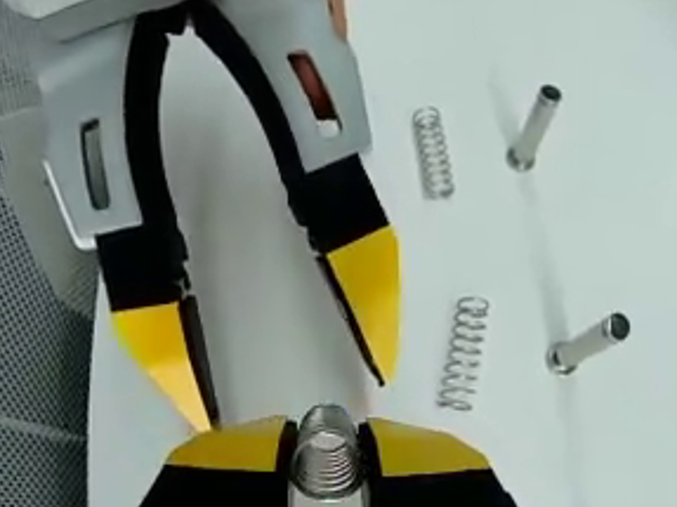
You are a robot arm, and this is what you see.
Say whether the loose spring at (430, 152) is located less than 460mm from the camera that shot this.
yes
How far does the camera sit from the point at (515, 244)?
approx. 257mm
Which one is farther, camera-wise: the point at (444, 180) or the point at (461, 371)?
the point at (444, 180)
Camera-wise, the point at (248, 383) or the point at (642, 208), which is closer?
the point at (248, 383)
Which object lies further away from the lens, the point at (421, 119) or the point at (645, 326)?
the point at (421, 119)
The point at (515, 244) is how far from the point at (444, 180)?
approx. 52mm
